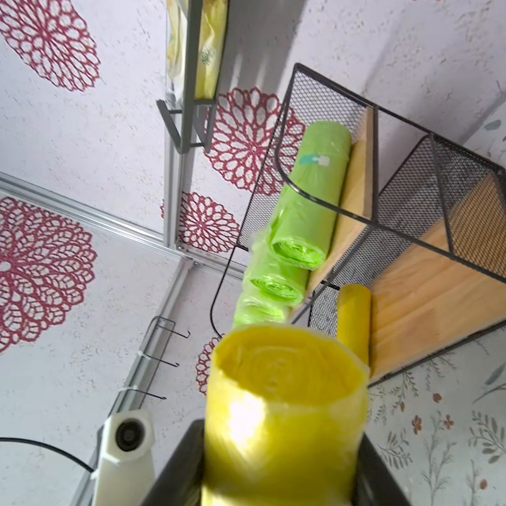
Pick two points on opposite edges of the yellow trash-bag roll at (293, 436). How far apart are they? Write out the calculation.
True size ≈ 3.7 cm
Opposite edges: (205, 432), (360, 440)
Size in the image = sqrt((360 - 205)^2 + (440 - 432)^2) = 155 px
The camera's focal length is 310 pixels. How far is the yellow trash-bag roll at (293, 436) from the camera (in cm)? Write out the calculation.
Distance = focal length * true size / size in the image = 310 * 3.7 / 155 = 7.4 cm
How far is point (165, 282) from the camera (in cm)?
82.8
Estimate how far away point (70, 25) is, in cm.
47.1
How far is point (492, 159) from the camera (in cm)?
36.1
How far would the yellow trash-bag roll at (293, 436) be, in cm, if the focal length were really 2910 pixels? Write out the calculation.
Distance = focal length * true size / size in the image = 2910 * 3.7 / 155 = 69.5 cm
